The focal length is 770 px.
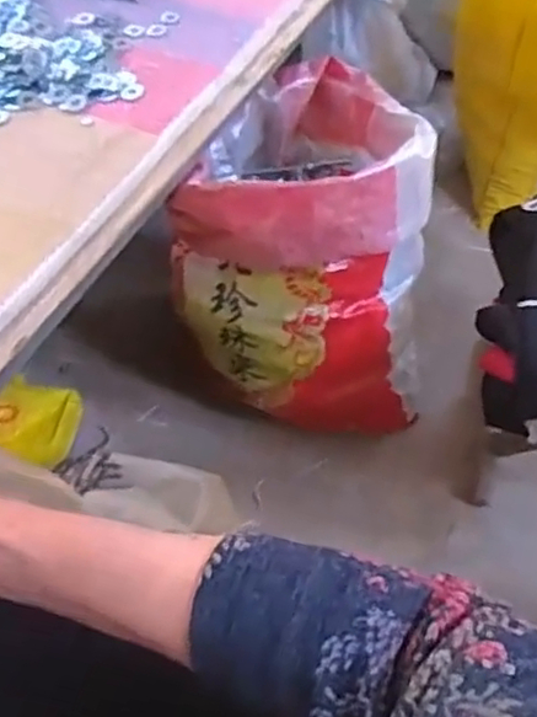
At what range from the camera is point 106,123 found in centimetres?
66.3

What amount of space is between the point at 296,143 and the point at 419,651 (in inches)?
30.74

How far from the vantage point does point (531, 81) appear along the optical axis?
105.4 cm

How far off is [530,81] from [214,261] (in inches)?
22.36

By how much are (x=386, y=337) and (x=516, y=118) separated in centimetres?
48.6

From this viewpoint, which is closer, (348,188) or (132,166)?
(132,166)

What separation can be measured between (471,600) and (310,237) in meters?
0.499

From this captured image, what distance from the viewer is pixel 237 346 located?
0.905 metres

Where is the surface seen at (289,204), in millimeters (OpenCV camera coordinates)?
(23, -150, 738)

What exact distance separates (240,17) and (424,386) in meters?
0.535

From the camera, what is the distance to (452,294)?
3.903ft

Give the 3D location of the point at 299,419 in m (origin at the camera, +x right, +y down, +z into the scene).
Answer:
(0.044, 0.076, 0.998)

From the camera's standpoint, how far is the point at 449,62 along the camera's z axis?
4.417 ft

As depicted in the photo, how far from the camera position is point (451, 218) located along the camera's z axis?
1.277 m

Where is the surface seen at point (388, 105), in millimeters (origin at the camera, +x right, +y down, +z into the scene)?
(137, -285, 837)

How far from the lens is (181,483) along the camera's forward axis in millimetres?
883

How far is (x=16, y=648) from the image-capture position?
0.449 metres

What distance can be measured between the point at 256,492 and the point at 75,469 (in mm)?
257

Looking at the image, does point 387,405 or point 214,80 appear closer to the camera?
point 214,80

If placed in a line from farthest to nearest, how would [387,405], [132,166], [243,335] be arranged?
[387,405]
[243,335]
[132,166]

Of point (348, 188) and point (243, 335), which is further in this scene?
point (243, 335)

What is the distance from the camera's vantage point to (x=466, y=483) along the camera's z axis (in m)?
0.989

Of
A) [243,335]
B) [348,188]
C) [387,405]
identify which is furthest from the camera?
[387,405]
